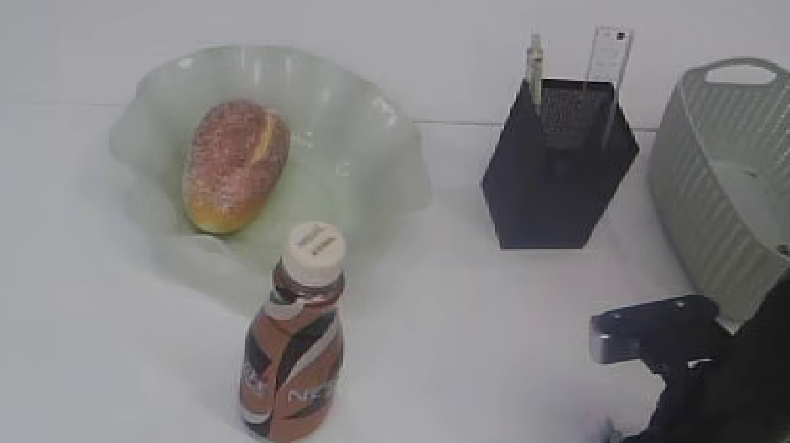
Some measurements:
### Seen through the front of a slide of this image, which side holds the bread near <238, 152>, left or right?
left

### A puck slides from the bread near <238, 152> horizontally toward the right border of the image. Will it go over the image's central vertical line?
yes

